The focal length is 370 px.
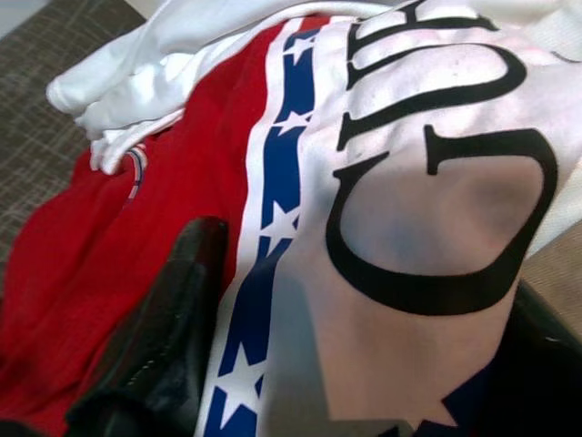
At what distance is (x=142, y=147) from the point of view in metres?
0.195

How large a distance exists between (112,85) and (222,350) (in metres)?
0.201

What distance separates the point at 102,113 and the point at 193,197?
145mm

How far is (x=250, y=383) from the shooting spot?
64mm

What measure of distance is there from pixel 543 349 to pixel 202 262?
61 millimetres

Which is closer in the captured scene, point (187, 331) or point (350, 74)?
point (187, 331)

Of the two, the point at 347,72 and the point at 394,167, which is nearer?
the point at 394,167

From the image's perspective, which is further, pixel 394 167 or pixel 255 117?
pixel 255 117

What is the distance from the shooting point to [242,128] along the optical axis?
113mm

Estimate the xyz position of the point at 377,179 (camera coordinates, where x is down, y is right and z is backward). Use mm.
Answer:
(-6, 15, -65)

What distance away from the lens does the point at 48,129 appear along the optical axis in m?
0.376

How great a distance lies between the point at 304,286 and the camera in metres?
0.065

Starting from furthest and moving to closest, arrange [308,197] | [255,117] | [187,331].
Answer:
[255,117]
[308,197]
[187,331]

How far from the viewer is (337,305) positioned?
0.061 m

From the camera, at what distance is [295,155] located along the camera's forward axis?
9.3 centimetres

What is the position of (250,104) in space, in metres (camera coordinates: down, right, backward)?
(-0.035, -0.013, -0.117)

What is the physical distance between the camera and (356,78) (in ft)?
0.301

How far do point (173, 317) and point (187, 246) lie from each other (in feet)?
0.072

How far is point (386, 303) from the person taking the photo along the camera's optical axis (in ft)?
0.191

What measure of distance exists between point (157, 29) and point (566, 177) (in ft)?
0.612

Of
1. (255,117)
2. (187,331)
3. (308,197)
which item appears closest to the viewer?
(187,331)

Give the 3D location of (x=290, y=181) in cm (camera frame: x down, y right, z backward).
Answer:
(-0.8, 0.0, -9.1)

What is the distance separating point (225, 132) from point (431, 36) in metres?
0.066
